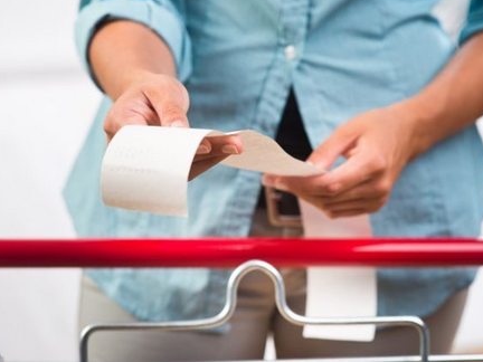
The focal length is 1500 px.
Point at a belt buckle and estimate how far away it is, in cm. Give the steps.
Pixel: (276, 211)
Edge pixels: (264, 187), (294, 227)
Size in the image = sqrt((294 - 264)^2 + (227 - 187)^2) = 50 px
True size: about 5.8 cm
Depth = focal length * true size / size in the image = 1500 * 5.8 / 50 = 174.0 cm
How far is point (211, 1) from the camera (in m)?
1.710
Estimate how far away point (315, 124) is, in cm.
170.7
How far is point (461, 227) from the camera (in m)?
1.800
